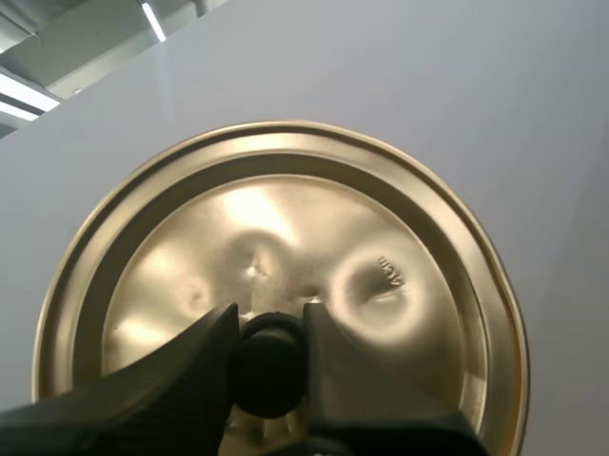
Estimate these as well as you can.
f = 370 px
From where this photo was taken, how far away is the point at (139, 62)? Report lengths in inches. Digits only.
14.3

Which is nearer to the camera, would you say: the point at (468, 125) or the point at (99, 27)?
point at (468, 125)

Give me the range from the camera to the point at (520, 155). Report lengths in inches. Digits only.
16.9

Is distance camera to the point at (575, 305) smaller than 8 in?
no

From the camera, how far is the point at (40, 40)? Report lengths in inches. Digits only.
50.7

